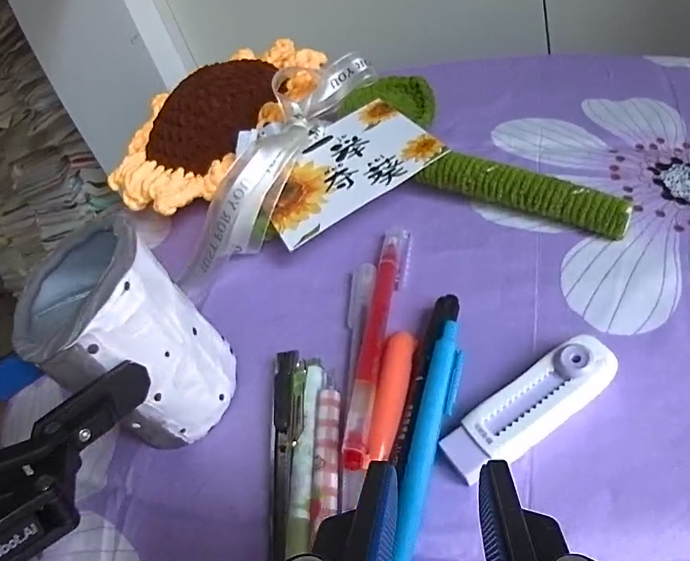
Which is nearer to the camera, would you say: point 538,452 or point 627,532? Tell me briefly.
The nearer to the camera, of point 538,452 and point 627,532, is point 627,532.

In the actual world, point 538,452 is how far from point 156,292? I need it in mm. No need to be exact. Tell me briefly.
Measured in 3D, the distance from point 538,452 to point 156,292 is 162 millimeters.

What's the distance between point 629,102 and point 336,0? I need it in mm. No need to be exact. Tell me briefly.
The distance of point 629,102 from point 336,0 is about 441 millimeters.

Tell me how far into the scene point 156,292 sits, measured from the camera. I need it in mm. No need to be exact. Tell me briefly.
Measured from the camera, point 156,292 is 186 millimeters away.

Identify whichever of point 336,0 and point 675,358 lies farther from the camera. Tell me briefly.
Comparing point 336,0 with point 675,358, the object at greater depth is point 336,0.

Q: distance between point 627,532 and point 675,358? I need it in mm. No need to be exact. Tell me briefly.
The distance of point 627,532 from point 675,358 is about 81 millimeters.

